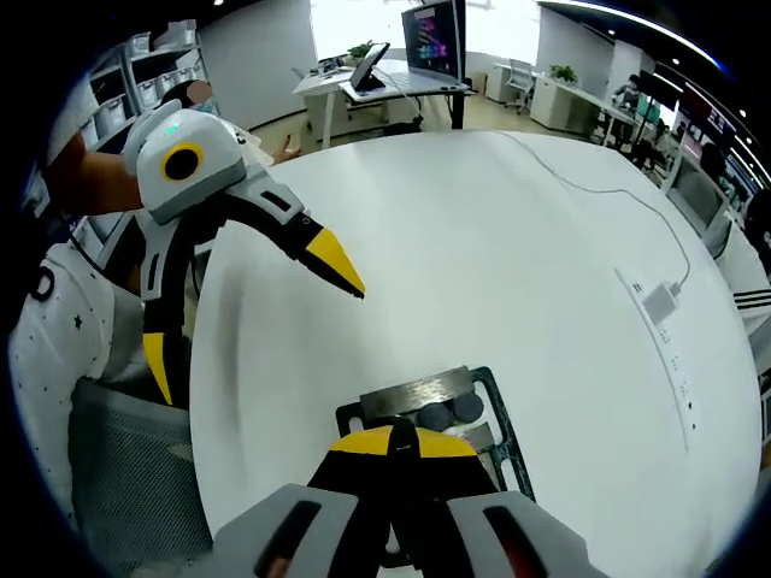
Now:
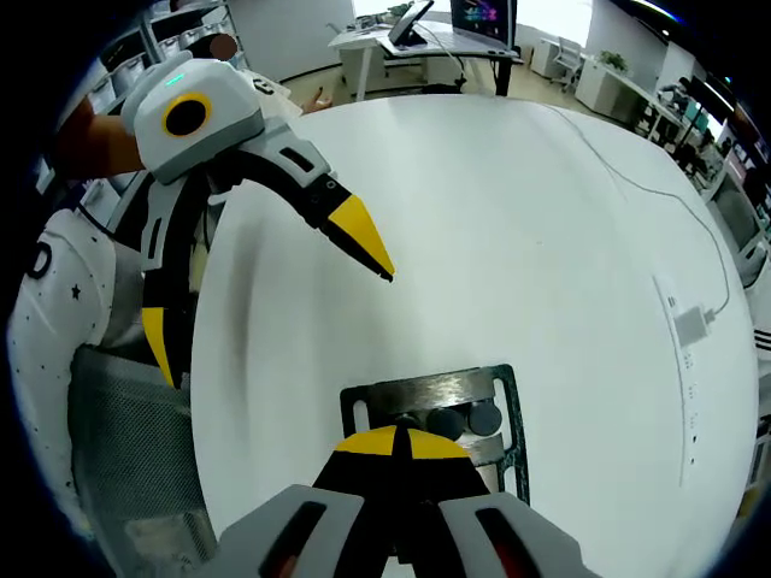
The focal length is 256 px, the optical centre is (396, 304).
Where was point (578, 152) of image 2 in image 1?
[532, 170]
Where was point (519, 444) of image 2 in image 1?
[510, 437]
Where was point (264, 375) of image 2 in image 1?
[258, 402]
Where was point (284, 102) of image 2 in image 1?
[257, 151]
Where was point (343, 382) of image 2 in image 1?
[337, 399]
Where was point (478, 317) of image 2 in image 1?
[452, 328]
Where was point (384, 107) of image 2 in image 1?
[350, 152]
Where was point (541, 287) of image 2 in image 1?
[507, 295]
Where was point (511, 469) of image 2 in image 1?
[507, 461]
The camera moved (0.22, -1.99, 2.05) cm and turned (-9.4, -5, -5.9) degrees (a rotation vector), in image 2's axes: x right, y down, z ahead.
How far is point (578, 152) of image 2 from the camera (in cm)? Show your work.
In image 1: (532, 170)
Lens distortion: too large to triangulate
Depth by eye ≈ 29.5 cm
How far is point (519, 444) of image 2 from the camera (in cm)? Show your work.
In image 1: (510, 437)
Lens distortion: too large to triangulate
Depth by eye ≈ 16.1 cm
